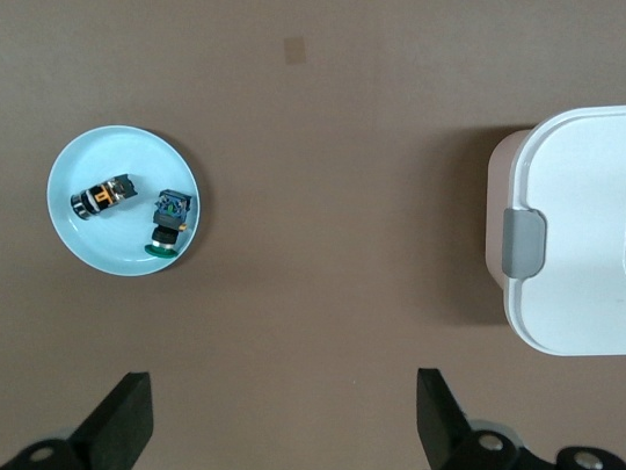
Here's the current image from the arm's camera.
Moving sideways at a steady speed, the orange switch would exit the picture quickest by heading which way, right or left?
left
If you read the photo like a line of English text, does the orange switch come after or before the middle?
before
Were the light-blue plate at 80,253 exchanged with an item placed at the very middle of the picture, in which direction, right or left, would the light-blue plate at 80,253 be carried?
right
